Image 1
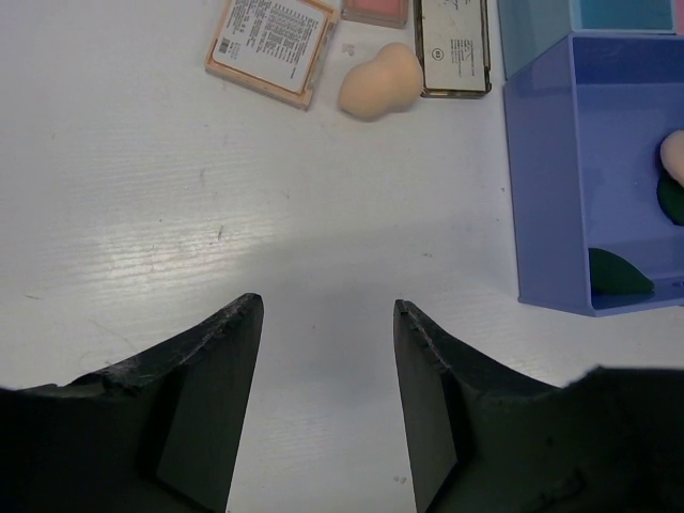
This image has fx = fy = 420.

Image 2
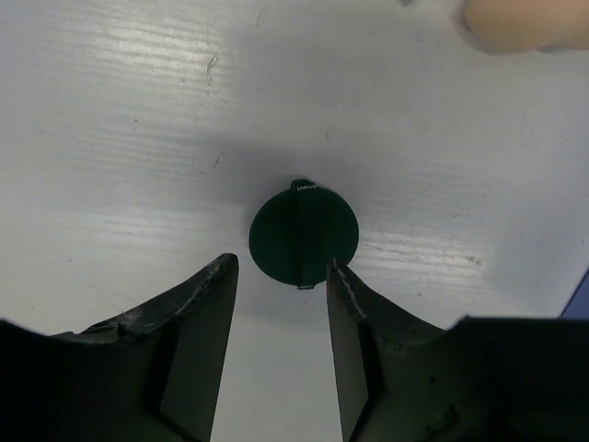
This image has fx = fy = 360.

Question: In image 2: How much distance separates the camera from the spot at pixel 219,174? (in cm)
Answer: 16.4

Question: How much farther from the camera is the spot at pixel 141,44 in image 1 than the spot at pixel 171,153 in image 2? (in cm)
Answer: 10.4

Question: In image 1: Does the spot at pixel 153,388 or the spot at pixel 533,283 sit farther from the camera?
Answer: spot at pixel 533,283

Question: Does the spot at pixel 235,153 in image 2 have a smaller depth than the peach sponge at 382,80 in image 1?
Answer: yes

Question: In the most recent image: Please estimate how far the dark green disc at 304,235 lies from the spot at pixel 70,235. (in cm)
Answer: 11.1

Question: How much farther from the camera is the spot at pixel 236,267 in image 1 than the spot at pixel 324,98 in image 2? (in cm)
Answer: 12.0

